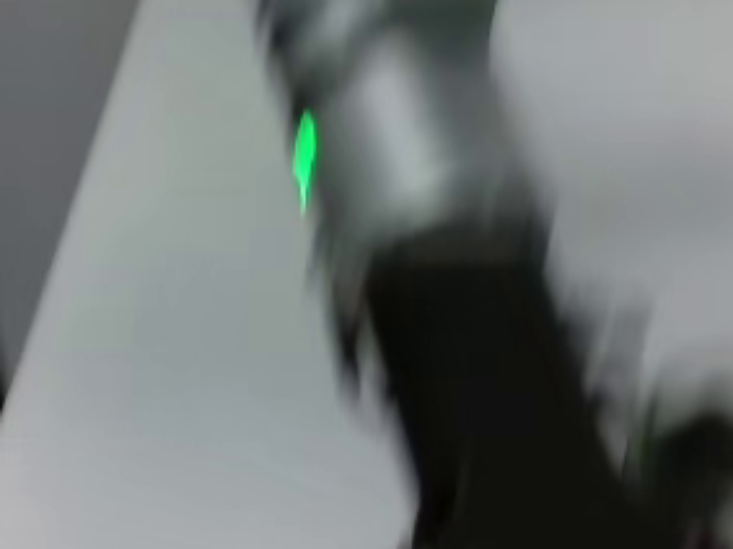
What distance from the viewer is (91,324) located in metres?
0.589

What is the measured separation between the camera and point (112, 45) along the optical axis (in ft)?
2.685

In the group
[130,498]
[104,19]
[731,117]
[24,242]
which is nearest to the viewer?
[130,498]

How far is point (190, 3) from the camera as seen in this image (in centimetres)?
72.1

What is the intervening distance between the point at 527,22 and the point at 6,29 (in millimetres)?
284

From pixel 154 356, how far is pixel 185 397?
0.023 meters

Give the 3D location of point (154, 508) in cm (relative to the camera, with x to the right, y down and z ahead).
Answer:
(-7.3, 8.0, 53.5)

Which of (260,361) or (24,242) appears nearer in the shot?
(260,361)

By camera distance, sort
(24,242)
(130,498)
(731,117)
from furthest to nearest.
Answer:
(24,242)
(731,117)
(130,498)

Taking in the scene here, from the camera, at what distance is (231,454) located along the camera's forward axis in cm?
55.1

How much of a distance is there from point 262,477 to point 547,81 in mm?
243

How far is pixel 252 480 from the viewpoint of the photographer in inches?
21.42

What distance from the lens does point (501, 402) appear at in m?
0.395

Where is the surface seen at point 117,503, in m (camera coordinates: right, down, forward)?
(-0.085, 0.079, 0.536)

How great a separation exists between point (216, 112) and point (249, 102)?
0.053ft

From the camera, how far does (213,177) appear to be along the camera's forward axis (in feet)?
2.116

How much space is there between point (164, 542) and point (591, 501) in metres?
0.191

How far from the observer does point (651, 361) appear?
0.586m

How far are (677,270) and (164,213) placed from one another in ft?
0.666

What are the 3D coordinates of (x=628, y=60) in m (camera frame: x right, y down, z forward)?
(0.115, -0.095, 0.702)

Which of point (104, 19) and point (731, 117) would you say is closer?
point (731, 117)

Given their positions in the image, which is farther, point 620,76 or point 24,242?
point 24,242

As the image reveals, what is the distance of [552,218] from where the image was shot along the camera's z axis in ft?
2.085
